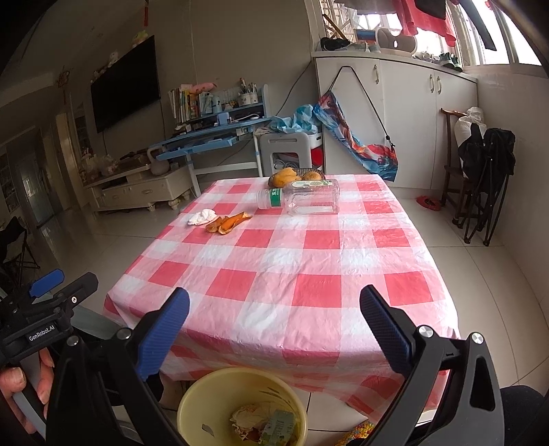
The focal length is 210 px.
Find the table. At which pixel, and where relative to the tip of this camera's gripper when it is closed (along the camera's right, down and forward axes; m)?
(274, 260), offset (-0.001, 0.006, 0.169)

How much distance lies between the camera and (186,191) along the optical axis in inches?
67.07

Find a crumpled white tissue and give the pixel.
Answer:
(202, 217)

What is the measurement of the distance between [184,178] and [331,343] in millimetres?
1738

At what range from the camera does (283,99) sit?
4.289 feet

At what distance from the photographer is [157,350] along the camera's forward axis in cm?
6.8

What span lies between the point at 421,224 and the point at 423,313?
1.092m

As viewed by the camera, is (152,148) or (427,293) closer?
(427,293)

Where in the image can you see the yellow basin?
(191, 404)

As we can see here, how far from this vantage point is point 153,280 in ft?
0.925

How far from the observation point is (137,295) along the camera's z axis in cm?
25.3

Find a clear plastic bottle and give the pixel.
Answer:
(302,201)

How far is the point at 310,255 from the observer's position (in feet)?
0.980

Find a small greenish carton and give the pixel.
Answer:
(279,426)

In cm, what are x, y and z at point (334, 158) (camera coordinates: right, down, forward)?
(38.0, -45.3, 124.4)

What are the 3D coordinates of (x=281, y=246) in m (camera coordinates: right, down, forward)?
(0.011, 0.025, 0.326)

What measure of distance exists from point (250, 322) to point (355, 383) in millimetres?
203

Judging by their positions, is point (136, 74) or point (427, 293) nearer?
point (427, 293)

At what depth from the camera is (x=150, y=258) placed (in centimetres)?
33.3

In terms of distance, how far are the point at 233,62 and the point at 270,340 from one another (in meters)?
1.733

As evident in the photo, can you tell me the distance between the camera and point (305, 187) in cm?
37.5

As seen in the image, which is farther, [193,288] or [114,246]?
[114,246]
